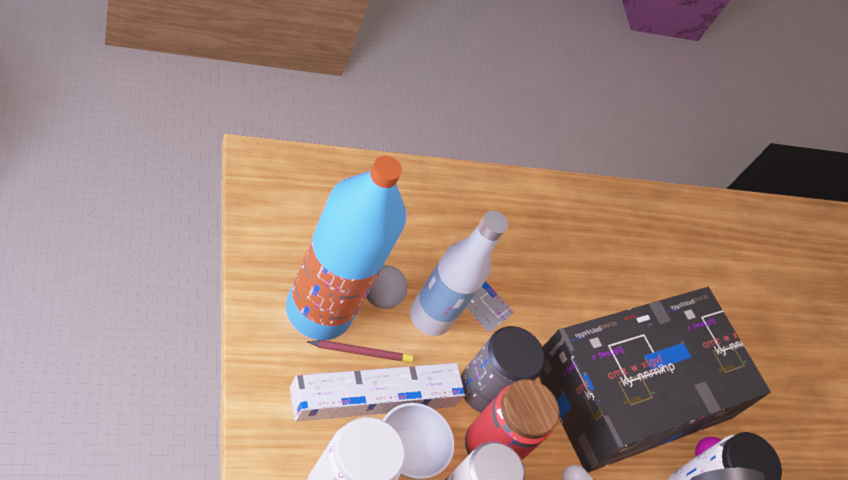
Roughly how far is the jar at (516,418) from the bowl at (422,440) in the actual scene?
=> 0.14 metres
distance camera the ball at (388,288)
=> 1.24 metres
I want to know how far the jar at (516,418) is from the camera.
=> 1.11 metres
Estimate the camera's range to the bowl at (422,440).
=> 1.20 metres
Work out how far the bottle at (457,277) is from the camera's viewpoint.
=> 1.17 metres
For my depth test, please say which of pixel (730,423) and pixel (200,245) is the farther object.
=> pixel (200,245)
